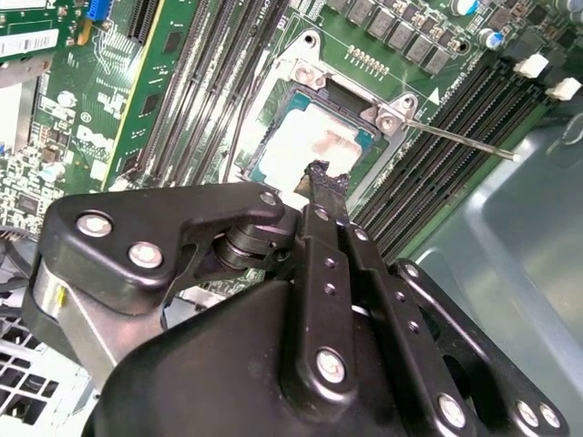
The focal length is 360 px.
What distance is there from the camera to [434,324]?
10.6 centimetres

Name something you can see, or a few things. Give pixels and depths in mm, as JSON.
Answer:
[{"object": "cpu", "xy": [314, 137], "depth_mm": 179}, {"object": "thin locking lever", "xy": [455, 139], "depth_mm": 138}]

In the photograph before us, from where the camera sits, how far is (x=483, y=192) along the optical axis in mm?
198

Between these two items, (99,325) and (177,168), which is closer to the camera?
(99,325)

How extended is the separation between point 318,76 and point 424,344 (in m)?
0.13

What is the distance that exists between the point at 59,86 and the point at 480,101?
0.20 meters

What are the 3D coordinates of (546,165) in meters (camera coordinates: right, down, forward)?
(0.122, -0.025, 0.171)

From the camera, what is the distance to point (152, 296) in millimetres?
68

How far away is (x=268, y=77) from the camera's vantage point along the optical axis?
17.0 centimetres

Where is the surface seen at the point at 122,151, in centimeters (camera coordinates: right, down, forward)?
(-7.8, -3.0, 16.7)

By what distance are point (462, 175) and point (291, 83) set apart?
0.334ft

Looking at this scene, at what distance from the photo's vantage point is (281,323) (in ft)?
0.25

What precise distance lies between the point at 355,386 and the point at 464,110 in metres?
0.16

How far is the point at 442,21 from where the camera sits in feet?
0.51

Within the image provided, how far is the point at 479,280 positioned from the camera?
0.570ft

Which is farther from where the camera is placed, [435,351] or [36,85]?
[36,85]

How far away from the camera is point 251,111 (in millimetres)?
179

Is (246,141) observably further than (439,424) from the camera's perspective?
Yes
